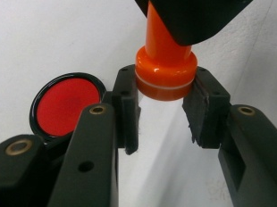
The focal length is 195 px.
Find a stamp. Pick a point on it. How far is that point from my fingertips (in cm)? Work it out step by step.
Where the fingertips would meet: pixel (157, 91), depth ~ 10.8 cm
Stamp: pixel (164, 69), depth ~ 8.4 cm
Forward = object depth - fingertip depth = 8.4 - 10.8 = -2.4 cm
Right of the fingertips ~ 0.2 cm
Down from the fingertips ~ -0.9 cm
Distance = sqrt(forward**2 + right**2 + down**2) = sqrt((-2.4)**2 + 0.2**2 + (-0.9)**2) = 2.6 cm
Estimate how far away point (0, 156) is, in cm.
5.2
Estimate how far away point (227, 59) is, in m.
0.187
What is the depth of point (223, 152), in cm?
8.0
